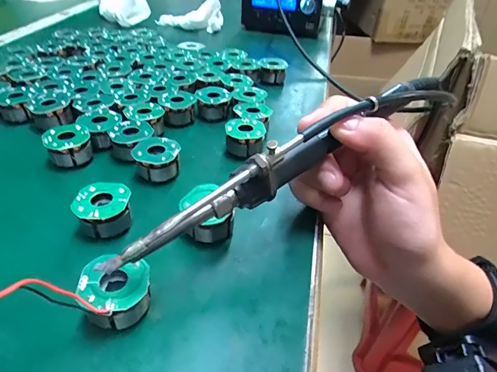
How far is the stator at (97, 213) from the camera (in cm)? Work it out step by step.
Edges: (70, 209), (130, 209)
Real size ≈ 3.5 cm
Apparent size = 130 - 70 = 60 px
Focal length ≈ 360 px
Distance = focal length · real size / apparent size = 360 · 3.5 / 60 = 21.0 cm
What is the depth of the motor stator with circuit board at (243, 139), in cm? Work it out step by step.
Edges: (225, 138), (265, 138)
Real size ≈ 3.1 cm
Apparent size = 265 - 225 = 40 px
Distance = focal length · real size / apparent size = 360 · 3.1 / 40 = 27.9 cm
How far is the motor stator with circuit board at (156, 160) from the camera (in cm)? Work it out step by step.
Edges: (130, 151), (180, 151)
Real size ≈ 3.5 cm
Apparent size = 180 - 130 = 50 px
Distance = focal length · real size / apparent size = 360 · 3.5 / 50 = 25.2 cm
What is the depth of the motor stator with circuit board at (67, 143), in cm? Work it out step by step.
Edges: (43, 145), (92, 145)
Real size ≈ 3.5 cm
Apparent size = 92 - 43 = 49 px
Distance = focal length · real size / apparent size = 360 · 3.5 / 49 = 25.7 cm
